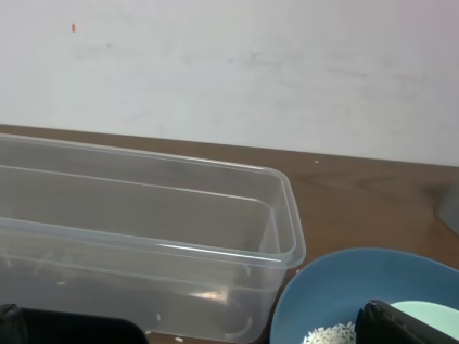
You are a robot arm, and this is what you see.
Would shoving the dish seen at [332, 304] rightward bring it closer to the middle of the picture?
No.
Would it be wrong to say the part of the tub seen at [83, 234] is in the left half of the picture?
No.
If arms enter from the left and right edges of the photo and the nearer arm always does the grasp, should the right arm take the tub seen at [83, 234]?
No.
